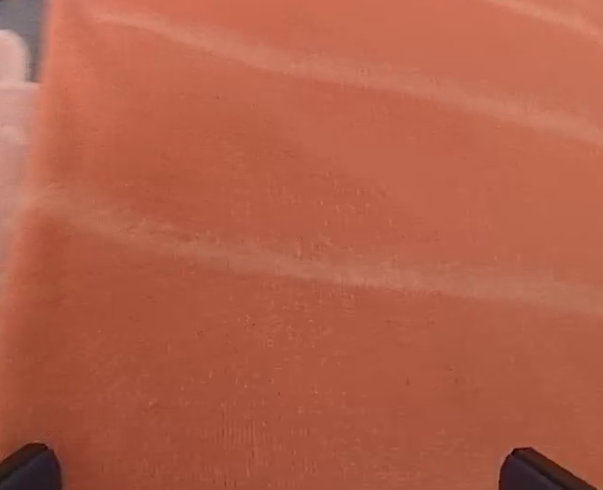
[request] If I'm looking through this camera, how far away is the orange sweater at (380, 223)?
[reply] Roughly 21.7 cm.
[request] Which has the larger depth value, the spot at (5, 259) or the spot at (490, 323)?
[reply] Farther: the spot at (490, 323)
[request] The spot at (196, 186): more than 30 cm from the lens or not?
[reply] No
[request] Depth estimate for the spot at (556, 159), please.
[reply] Estimated at 27.2 cm.
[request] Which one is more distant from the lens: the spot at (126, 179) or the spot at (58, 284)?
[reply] It would be the spot at (126, 179).
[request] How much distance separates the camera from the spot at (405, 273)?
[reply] Looks like 21.0 cm.
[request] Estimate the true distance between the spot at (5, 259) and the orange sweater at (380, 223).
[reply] approx 11.4 cm
